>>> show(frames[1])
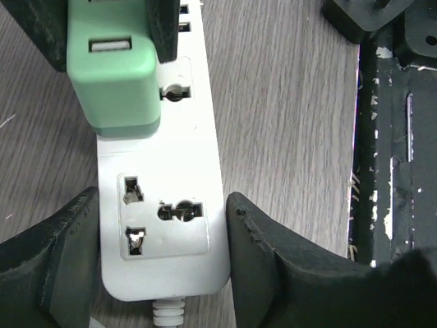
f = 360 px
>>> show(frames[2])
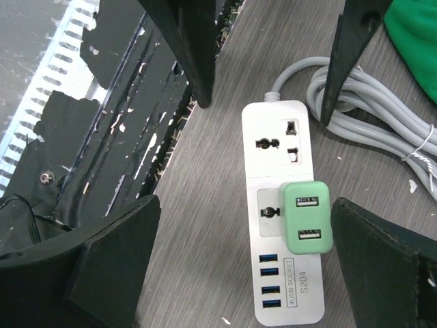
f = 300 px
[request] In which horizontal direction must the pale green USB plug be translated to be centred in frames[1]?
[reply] right
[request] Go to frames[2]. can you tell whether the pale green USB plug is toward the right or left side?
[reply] right
